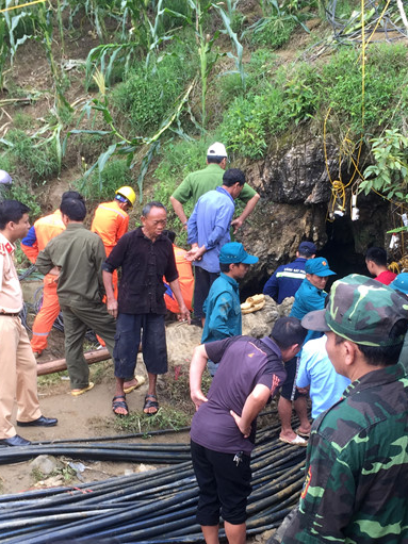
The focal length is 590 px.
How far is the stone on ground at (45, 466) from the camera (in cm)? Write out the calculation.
Edge pixels: (30, 464), (60, 464)
Actual size ≈ 22.4 cm
Apparent size = 60 - 30 = 30 px
Distance from the camera = focal length * actual size / apparent size = 590 * 22.4 / 30 = 440.5 cm
